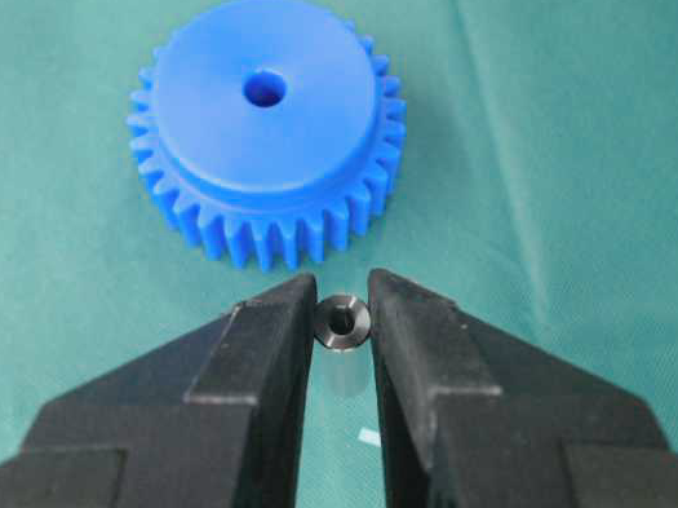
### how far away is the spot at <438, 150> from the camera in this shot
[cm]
29.0 centimetres

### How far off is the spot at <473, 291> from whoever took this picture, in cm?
27.5 centimetres

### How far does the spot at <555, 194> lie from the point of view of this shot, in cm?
28.6 centimetres

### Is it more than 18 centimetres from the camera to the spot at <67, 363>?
yes

